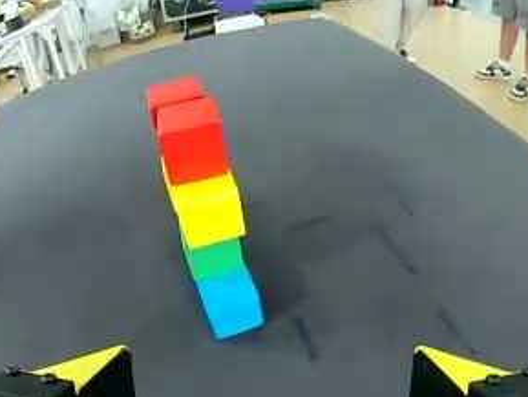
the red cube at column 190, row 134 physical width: 3.1 cm
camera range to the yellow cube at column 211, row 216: 18.3 cm
